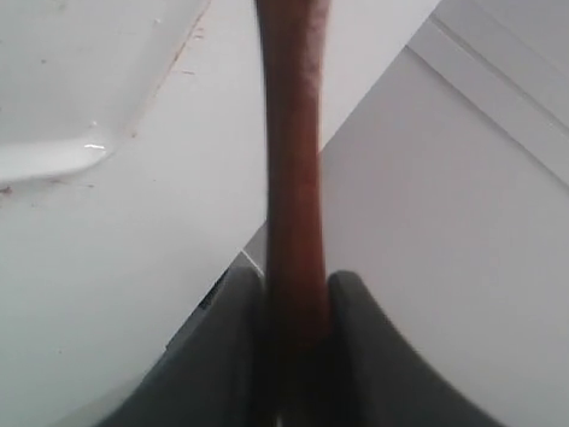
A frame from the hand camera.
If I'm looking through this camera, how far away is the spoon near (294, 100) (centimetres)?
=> 9.8 centimetres
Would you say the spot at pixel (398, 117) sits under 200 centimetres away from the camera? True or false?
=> true
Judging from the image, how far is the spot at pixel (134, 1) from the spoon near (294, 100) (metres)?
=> 0.224 metres
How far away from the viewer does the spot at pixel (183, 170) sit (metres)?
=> 0.454 metres
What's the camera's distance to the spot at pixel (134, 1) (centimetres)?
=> 29.1 centimetres
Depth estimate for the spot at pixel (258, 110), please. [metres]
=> 0.471 metres
